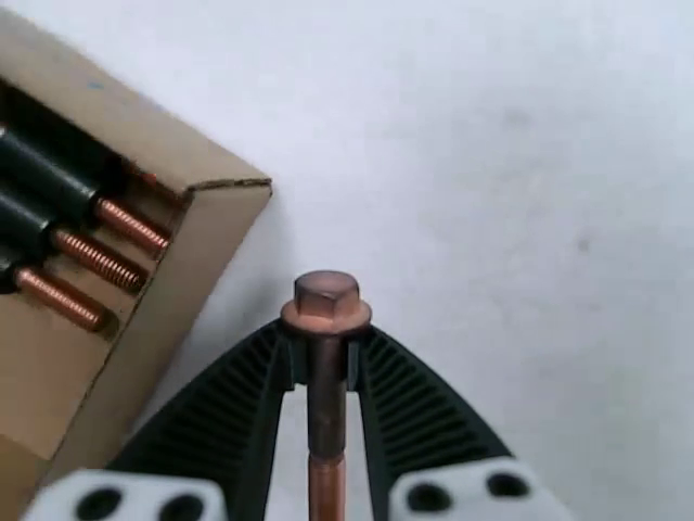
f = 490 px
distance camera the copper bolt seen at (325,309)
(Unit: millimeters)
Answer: The copper bolt seen at (325,309) has a depth from the camera of 121 mm.
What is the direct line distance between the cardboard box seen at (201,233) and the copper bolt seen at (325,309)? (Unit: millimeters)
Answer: The 3D distance between the cardboard box seen at (201,233) and the copper bolt seen at (325,309) comes to 44 mm.
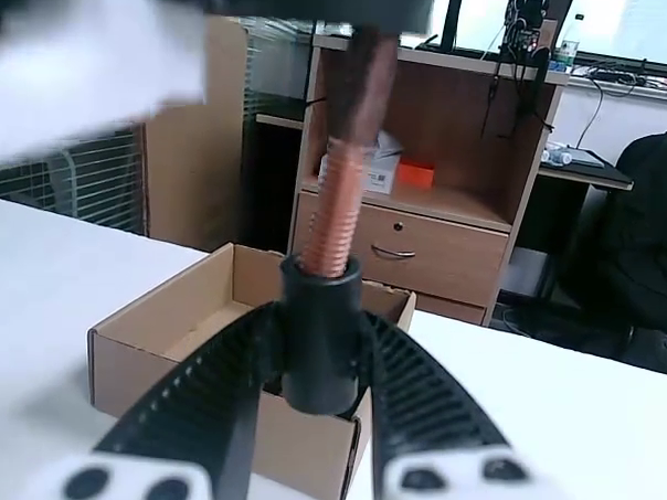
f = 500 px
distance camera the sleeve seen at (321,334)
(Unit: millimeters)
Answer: The sleeve seen at (321,334) has a depth from the camera of 123 mm.
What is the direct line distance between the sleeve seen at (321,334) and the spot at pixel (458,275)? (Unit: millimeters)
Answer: The 3D distance between the sleeve seen at (321,334) and the spot at pixel (458,275) comes to 1137 mm.
